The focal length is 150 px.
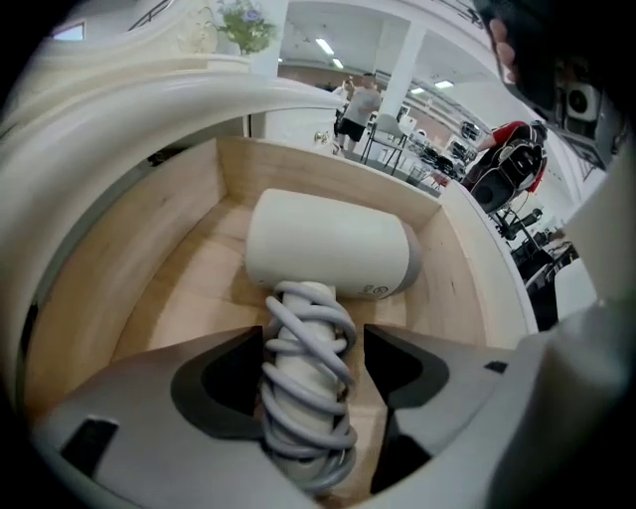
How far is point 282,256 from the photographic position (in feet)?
0.261

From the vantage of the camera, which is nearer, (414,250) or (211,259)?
(414,250)

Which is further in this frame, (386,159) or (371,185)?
(386,159)

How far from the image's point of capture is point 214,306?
0.340 ft

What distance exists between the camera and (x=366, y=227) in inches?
3.30

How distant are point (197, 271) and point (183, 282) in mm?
16

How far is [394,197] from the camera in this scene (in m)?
0.141

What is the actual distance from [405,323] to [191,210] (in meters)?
0.253

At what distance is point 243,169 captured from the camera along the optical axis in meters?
0.150

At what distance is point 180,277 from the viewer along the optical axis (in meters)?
0.108

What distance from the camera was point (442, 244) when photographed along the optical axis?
11.7cm

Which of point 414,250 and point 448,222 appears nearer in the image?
point 414,250

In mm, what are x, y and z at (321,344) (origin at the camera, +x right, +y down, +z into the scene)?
(2, 41, 61)

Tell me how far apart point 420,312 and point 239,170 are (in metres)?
0.243

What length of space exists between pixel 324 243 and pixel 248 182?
0.142 meters

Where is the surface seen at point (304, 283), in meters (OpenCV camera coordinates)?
(-0.007, 0.017, 0.081)

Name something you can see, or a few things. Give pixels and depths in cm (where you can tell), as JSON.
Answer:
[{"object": "open wooden drawer", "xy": [138, 279]}, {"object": "white hair dryer", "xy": [328, 249], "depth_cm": 7.9}]

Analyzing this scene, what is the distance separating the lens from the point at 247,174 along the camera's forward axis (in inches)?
6.03
